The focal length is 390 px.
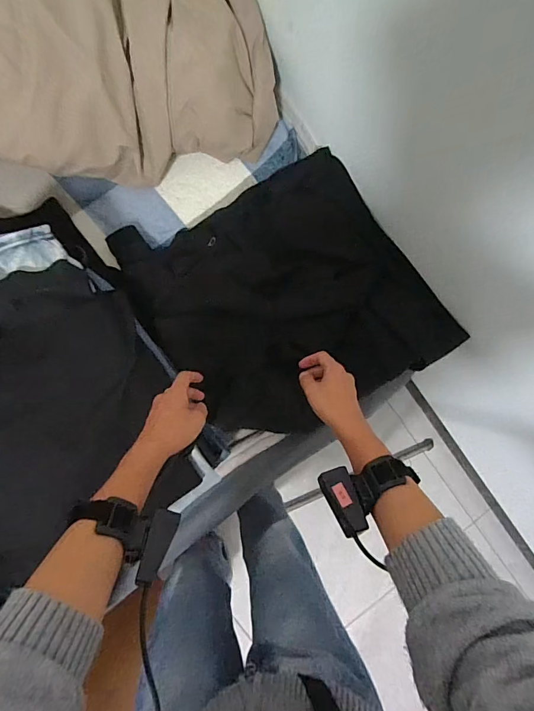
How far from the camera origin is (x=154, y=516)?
1.290ft

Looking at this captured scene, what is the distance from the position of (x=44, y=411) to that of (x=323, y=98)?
720 millimetres

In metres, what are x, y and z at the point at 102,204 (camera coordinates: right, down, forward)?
(-0.322, -0.294, 0.760)

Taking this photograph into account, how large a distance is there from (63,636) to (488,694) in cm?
29.7

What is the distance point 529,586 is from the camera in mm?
1253

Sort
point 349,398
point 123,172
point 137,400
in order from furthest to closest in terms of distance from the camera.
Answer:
point 123,172
point 137,400
point 349,398

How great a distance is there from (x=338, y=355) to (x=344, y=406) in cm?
26.1

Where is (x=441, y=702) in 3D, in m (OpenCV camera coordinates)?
(0.132, 0.263, 0.295)

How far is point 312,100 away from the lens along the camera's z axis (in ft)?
2.42

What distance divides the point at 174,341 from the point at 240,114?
419 mm

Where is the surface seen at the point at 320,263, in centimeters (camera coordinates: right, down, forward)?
(10.7, -18.5, 78.0)

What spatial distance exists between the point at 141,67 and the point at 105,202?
9.44 inches

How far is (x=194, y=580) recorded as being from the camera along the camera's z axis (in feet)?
2.29

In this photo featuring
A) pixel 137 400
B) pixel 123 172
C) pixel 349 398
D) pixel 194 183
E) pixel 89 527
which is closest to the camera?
pixel 89 527

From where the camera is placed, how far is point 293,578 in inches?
26.39

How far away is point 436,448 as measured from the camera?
4.149 ft

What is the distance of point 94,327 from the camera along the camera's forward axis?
0.59 metres

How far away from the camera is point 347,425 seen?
470mm

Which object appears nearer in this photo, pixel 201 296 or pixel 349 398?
pixel 349 398

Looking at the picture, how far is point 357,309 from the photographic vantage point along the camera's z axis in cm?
75.5

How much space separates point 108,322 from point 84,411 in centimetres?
14.2

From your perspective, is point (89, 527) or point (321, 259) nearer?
point (89, 527)

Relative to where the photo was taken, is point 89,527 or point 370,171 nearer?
point 89,527
